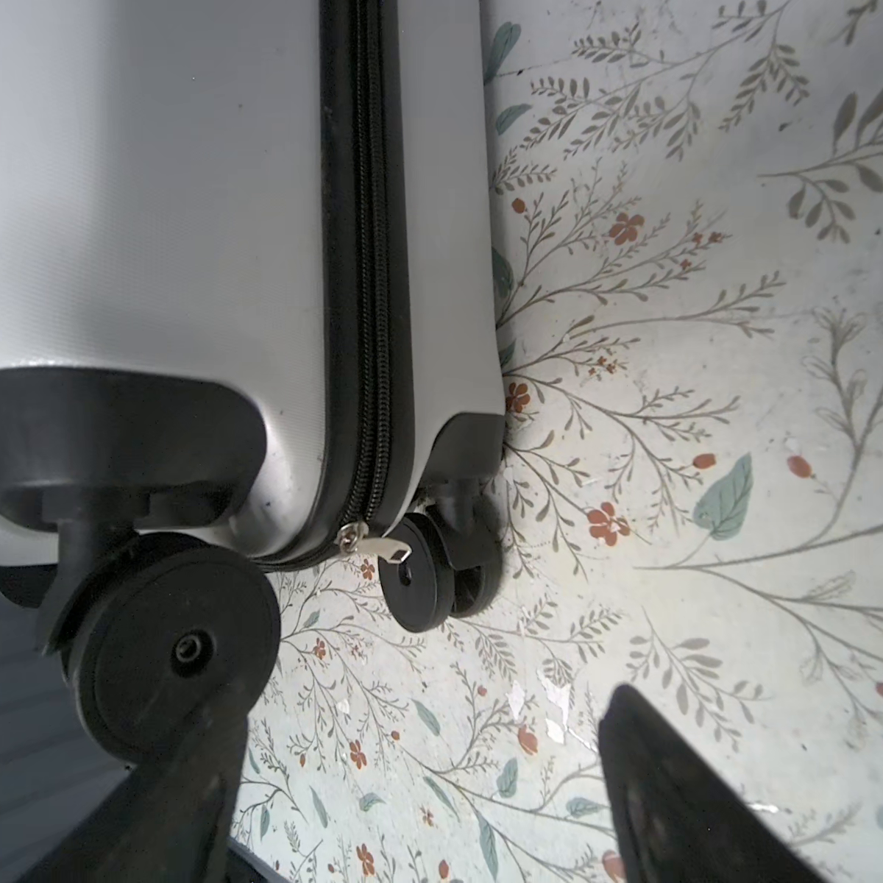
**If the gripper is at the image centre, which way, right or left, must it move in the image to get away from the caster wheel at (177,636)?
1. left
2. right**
2. right

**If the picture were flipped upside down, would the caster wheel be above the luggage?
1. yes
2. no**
1. yes

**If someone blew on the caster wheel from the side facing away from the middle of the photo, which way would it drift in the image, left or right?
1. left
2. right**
2. right

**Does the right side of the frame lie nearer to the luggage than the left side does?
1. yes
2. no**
2. no

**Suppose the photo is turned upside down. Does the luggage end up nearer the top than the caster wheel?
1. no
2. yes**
1. no

